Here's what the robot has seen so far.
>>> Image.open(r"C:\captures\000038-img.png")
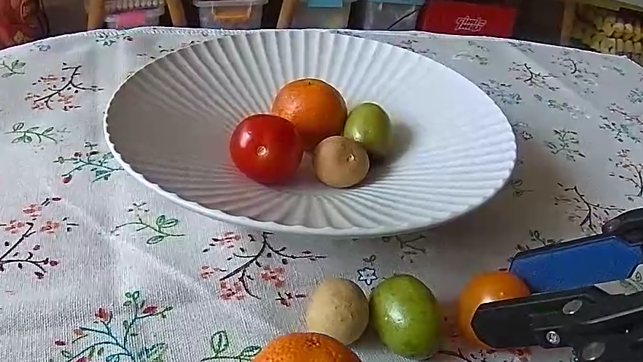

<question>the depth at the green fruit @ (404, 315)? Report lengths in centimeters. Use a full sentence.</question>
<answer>The photo places the green fruit @ (404, 315) at a depth of 19.9 cm.</answer>
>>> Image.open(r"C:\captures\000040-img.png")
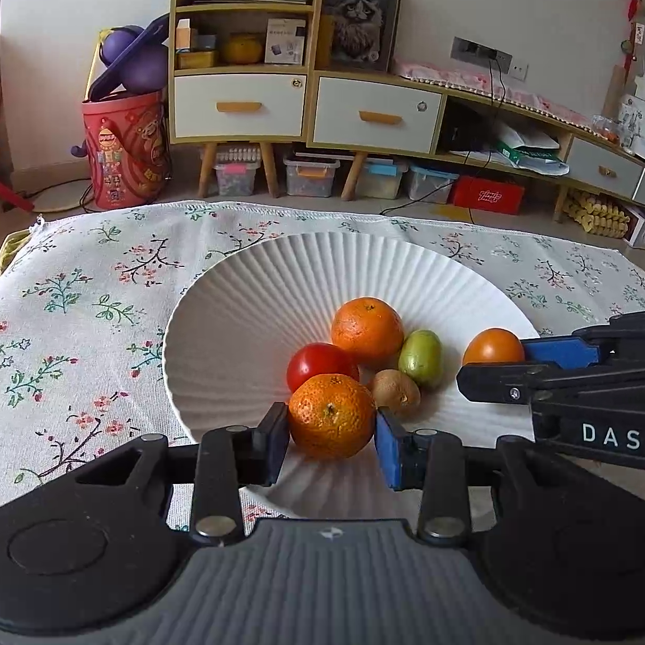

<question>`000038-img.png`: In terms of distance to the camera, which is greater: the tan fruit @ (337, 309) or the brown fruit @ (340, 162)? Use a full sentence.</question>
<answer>Between the brown fruit @ (340, 162) and the tan fruit @ (337, 309), the one that lies farther from the camera is the brown fruit.</answer>
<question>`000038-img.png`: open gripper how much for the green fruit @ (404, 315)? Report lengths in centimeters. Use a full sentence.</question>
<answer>The real-world width of the green fruit @ (404, 315) is close to 2.7 cm.</answer>
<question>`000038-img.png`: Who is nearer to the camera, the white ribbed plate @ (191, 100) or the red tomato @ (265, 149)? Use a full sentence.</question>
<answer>From the camera's viewpoint, the closer of the white ribbed plate @ (191, 100) and the red tomato @ (265, 149) is the red tomato.</answer>
